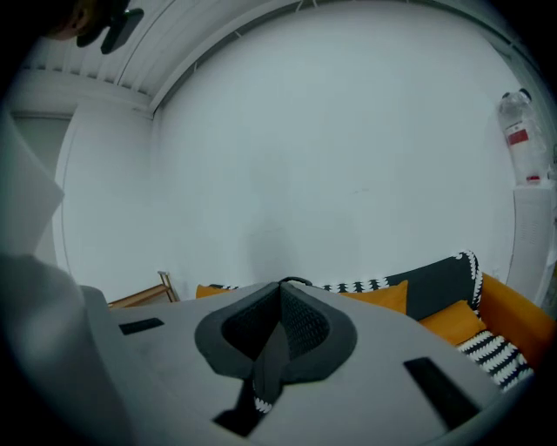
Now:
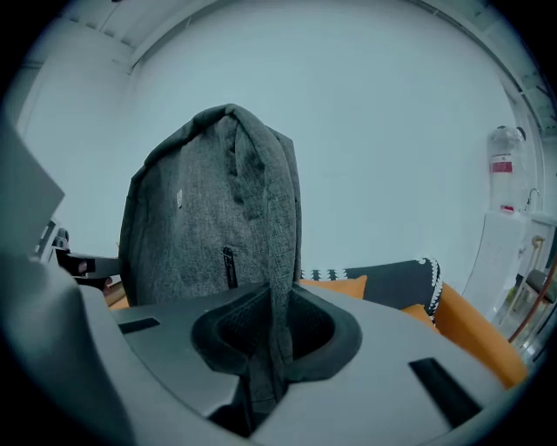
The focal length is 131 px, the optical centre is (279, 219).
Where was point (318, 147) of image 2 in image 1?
[341, 166]
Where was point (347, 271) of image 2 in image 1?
[388, 279]
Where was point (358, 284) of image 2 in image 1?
[399, 290]
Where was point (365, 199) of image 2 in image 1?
[394, 206]
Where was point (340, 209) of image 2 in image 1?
[372, 220]
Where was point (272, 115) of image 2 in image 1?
[295, 144]
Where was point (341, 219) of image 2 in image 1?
[375, 229]
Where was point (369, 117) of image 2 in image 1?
[381, 127]
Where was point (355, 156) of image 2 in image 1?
[377, 167]
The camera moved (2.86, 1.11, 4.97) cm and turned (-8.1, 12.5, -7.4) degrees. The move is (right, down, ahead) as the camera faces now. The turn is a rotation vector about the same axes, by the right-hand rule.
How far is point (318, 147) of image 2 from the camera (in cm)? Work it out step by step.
In image 1: (341, 166)
Lens distortion: too large to triangulate
Depth by eye ≈ 42.1 cm
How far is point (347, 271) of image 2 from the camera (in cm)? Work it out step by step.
In image 1: (388, 279)
Lens distortion: too large to triangulate
Depth by eye ≈ 46.9 cm
